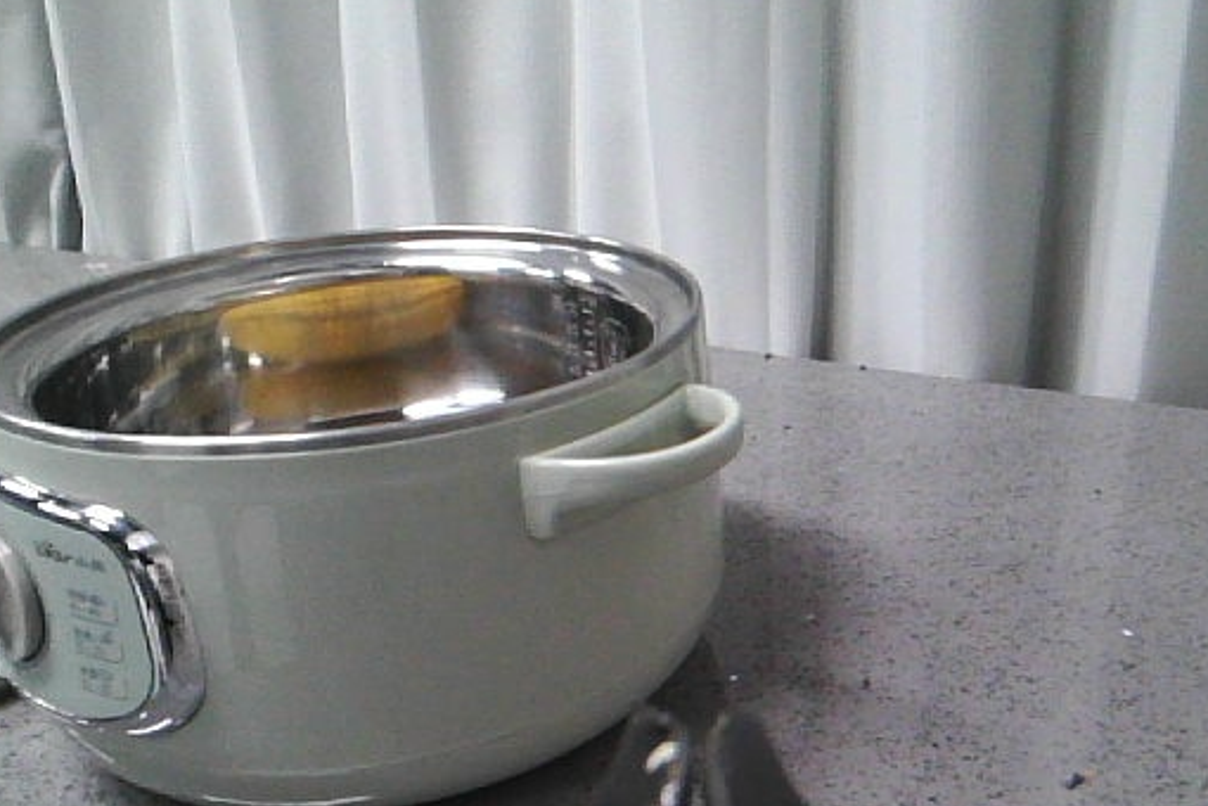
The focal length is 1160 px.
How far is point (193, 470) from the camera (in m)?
0.301
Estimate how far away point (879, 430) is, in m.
0.636
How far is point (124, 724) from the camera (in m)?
0.336
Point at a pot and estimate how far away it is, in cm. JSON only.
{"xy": [342, 525], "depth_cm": 30.5}
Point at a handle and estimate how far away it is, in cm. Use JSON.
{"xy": [626, 453], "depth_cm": 32.9}
